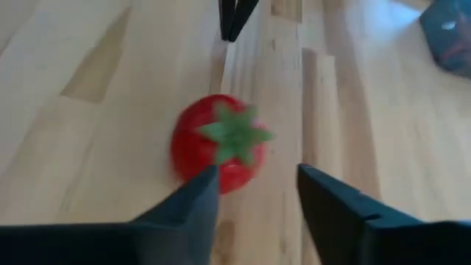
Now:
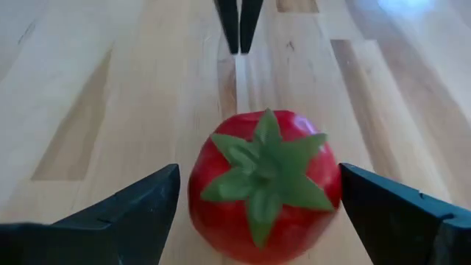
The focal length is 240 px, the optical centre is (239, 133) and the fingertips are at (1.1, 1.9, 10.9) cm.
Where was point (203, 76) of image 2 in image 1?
[201, 50]
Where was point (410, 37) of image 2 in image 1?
[359, 61]
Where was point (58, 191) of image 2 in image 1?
[80, 108]
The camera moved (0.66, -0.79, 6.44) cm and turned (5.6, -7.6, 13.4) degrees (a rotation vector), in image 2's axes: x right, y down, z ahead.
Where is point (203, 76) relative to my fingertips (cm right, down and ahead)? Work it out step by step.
Same point in image 1: (201, 50)
Lens distortion: small
With the camera's turn undone = (201, 50) rotated by (-5.6, 7.6, -13.4) degrees = (219, 83)
Disparity in x = 219 - 203 = 16 px
Pixels from centre = 219 - 239 = -20 px
Depth = (focal length × move right - pixels from centre × move ahead) / disparity = (240 × 0.66 - (-20) × 6.44) / 16 = (158.4 - (-128.8)) / 16 = 287.2 / 16 = 17.9 cm
Right of the camera = (x - centre x) × depth / focal length = (203 - 239) × 17.9 / 240 = -2.7 cm
Down from the camera = (y - centre y) × depth / focal length = (76 - 133) × 17.9 / 240 = -4.3 cm
From the fingertips = (right, down, depth) - fingertips = (-2.7, -4.3, 17.9) - (1.1, 1.9, 10.9) = (-3.8, -6.2, 7.0) cm
Between the fingers? no
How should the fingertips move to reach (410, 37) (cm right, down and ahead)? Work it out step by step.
Same point in image 1: (359, 61)
Lens distortion: small
With the camera's turn undone = (359, 61) rotated by (-5.6, 7.6, -13.4) degrees = (378, 51)
Disparity in x = 378 - 410 = -32 px
Pixels from centre = 378 - 239 = 139 px
Depth = (focal length × move right - pixels from centre × move ahead) / disparity = (240 × 0.66 - 139 × 6.44) / (-32) = (158.4 - 895.16) / (-32) = -736.76 / (-32) = 23.0 cm
Right of the camera ≈ 16.6 cm
Down from the camera ≈ -9.3 cm
From the fingertips = (right, down, depth) - fingertips = (16.6, -9.3, 23.0) - (1.1, 1.9, 10.9) = (15.5, -11.2, 12.1) cm
Between the fingers? no
